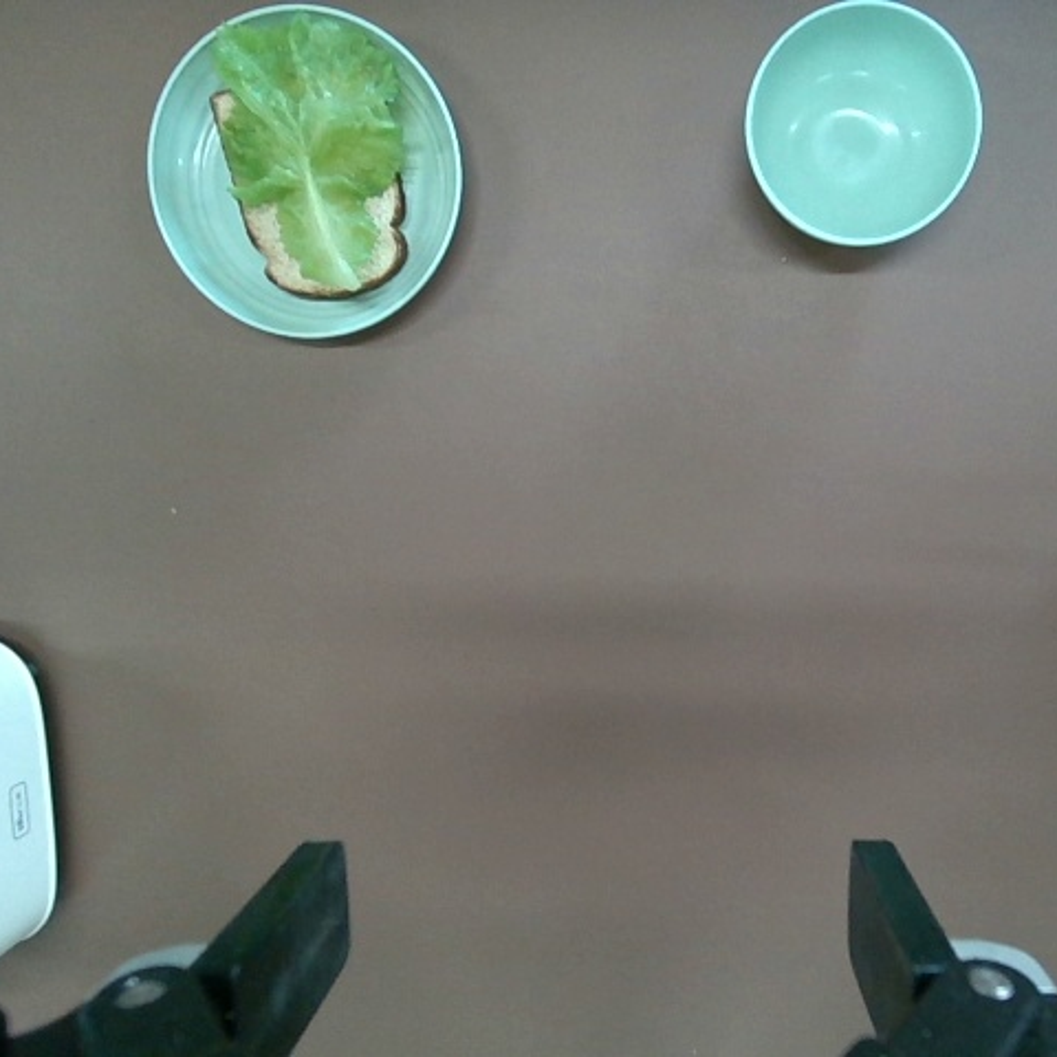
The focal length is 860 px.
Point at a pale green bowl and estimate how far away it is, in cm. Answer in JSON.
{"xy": [864, 97], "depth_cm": 52.1}
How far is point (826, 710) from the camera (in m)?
0.586
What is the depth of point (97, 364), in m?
0.575
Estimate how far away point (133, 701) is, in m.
0.607
